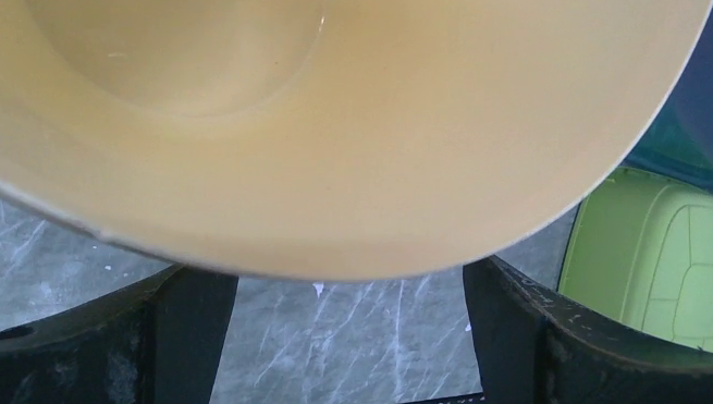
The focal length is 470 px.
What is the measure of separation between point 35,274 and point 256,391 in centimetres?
17.3

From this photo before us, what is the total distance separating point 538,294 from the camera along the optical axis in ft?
0.328

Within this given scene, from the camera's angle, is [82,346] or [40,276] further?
[40,276]

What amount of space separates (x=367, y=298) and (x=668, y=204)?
329mm

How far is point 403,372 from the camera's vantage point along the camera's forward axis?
16.95 inches

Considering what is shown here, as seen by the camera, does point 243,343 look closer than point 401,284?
Yes

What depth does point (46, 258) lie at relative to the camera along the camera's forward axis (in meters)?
0.279

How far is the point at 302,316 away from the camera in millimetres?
370

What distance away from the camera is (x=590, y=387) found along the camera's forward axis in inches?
2.54

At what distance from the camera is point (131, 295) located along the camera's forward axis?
98mm

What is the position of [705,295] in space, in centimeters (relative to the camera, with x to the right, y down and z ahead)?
(40.4, 10.8, 52.8)

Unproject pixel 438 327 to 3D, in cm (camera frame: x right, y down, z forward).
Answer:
(7.7, 11.8, 44.2)

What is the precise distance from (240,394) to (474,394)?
0.832 feet

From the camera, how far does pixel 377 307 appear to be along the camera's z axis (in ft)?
1.325

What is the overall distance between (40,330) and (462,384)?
17.90 inches

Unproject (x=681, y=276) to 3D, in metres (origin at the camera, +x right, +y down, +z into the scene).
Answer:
(0.351, 0.080, 0.494)

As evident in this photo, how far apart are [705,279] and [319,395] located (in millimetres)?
455

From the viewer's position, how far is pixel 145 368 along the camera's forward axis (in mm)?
89

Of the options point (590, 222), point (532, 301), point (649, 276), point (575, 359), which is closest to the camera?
point (575, 359)

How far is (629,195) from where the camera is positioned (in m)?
0.492

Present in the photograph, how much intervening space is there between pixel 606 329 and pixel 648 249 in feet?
1.505

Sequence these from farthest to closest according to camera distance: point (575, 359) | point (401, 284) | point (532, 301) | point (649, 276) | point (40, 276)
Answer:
point (649, 276)
point (401, 284)
point (40, 276)
point (532, 301)
point (575, 359)

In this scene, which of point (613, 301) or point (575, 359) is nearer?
point (575, 359)
